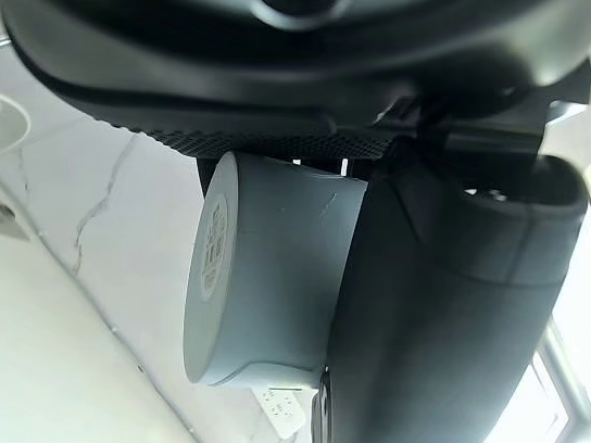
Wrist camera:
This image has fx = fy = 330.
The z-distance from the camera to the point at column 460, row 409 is 2.5 inches.
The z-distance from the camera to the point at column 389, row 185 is 2.5 inches.
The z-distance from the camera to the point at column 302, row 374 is 3.2 inches.
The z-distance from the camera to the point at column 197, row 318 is 3.9 inches.
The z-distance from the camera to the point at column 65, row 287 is 21.1 inches.
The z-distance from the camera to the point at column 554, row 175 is 2.2 inches.
